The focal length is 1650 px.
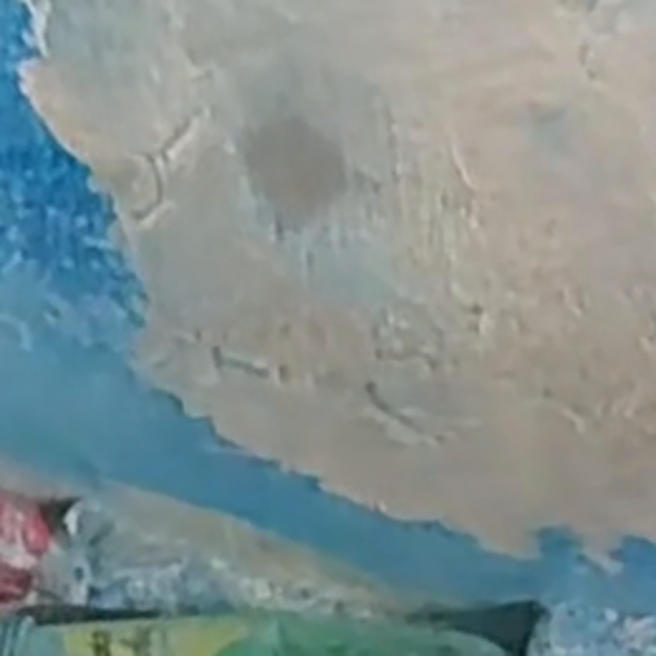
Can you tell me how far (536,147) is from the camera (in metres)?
0.460

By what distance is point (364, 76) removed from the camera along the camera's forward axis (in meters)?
0.462

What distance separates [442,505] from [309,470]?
0.055 meters

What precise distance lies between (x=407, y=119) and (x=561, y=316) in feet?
0.301

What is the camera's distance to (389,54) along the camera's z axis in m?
0.452

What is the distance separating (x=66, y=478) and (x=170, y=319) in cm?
15.1

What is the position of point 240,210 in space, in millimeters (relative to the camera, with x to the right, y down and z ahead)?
(-28, -37, 531)

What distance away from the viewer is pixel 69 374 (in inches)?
25.98

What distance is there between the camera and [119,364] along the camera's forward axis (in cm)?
63.7

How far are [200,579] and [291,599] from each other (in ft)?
0.141

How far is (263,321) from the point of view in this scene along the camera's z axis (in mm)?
578

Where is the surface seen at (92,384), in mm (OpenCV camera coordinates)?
(-93, 22, 657)

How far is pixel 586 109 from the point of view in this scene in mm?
444

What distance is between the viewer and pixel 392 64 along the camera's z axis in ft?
1.492

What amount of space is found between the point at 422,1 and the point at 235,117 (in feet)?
0.279

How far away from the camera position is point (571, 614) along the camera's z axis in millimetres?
671

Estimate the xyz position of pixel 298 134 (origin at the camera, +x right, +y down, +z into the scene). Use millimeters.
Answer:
(-8, -57, 493)
